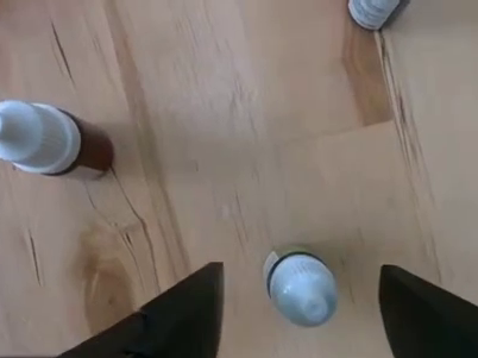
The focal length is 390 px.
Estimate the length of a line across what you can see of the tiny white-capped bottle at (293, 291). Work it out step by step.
Real span ≈ 1.7 cm
Opposite edges: (277, 308), (323, 263)
Span in the image = √((323 − 277)² + (308 − 263)²) = 64 px
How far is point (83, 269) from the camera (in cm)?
13.3
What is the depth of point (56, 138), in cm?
9.5
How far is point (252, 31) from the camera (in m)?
0.132
